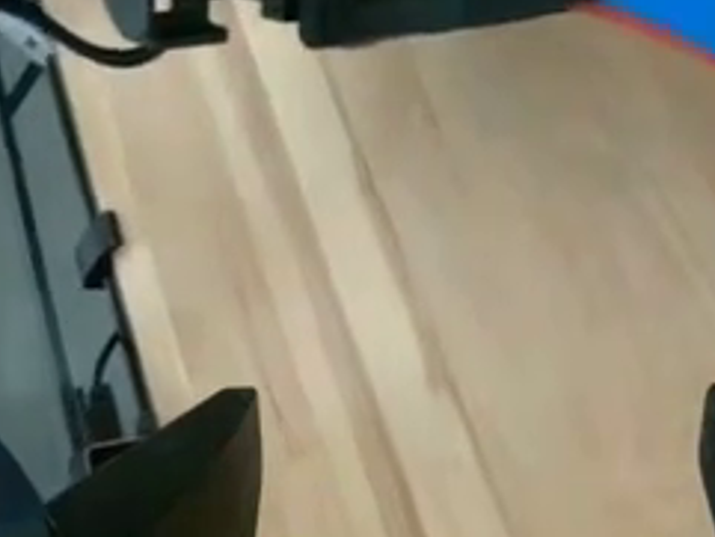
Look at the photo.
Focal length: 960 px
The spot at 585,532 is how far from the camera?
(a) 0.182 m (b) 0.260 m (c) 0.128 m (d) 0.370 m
d
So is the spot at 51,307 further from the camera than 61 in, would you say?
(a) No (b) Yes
b
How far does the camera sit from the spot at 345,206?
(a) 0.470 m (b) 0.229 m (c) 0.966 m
a
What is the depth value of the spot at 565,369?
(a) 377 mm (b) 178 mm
a
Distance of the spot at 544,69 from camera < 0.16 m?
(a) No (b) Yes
a
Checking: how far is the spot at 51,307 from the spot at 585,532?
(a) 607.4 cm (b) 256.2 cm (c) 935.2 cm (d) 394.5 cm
b
